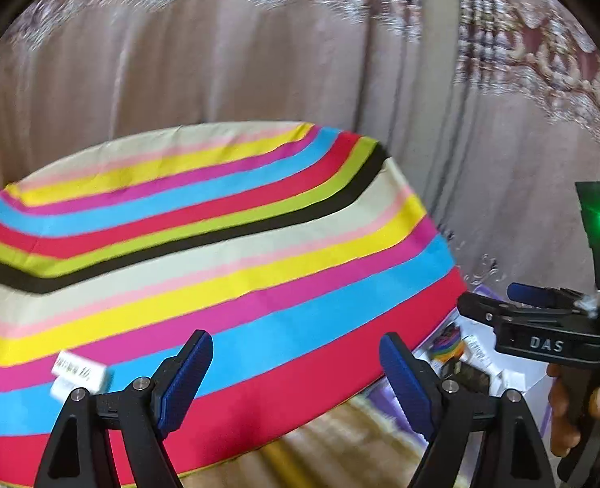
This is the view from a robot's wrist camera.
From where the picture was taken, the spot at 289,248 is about 398 millimeters away.
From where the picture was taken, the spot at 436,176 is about 907 millimeters away.
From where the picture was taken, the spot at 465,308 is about 153 millimeters away.
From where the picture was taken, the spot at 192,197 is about 494 millimeters away.
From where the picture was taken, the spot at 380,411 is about 196 millimeters away.
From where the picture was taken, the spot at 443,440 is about 43 millimeters away.
